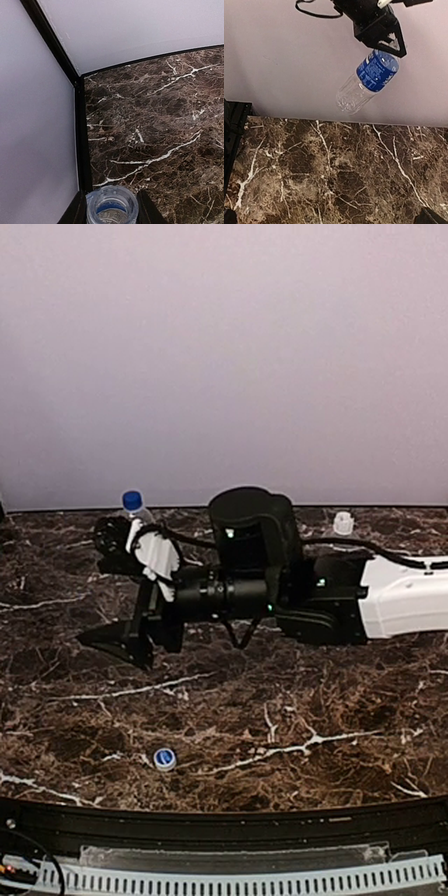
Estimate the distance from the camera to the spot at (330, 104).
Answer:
0.615 m
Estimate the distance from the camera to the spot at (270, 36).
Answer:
0.473 m
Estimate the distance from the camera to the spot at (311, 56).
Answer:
0.517 m
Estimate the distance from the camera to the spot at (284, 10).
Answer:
0.439 m
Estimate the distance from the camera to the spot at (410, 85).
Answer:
0.611 m
